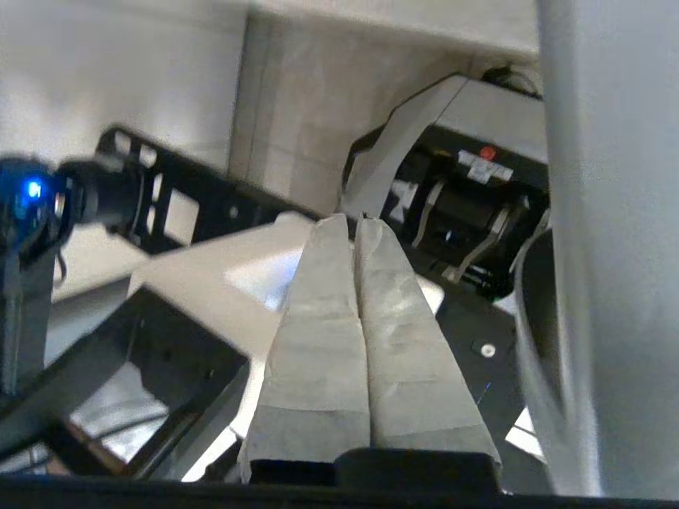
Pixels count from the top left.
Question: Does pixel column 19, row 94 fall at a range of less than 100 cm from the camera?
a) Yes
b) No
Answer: a

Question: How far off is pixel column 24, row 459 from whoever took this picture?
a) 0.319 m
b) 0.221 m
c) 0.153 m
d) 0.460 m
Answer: b

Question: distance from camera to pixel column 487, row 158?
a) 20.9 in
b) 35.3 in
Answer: b

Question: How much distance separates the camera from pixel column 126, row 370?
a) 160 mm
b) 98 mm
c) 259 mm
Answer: c

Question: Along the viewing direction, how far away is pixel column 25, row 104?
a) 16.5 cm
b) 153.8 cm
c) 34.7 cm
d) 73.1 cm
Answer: d

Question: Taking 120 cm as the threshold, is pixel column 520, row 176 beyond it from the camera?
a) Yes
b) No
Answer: b

